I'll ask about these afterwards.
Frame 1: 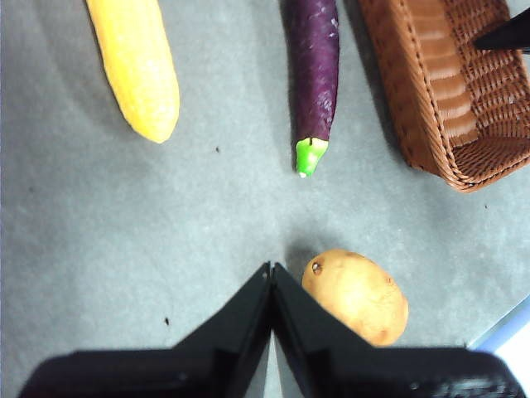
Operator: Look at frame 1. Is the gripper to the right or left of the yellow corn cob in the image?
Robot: right
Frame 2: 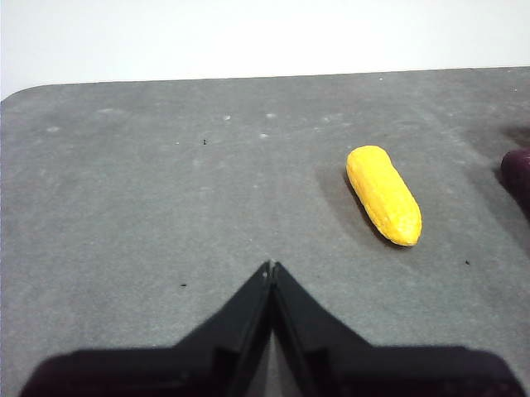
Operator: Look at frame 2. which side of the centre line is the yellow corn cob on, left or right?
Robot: right
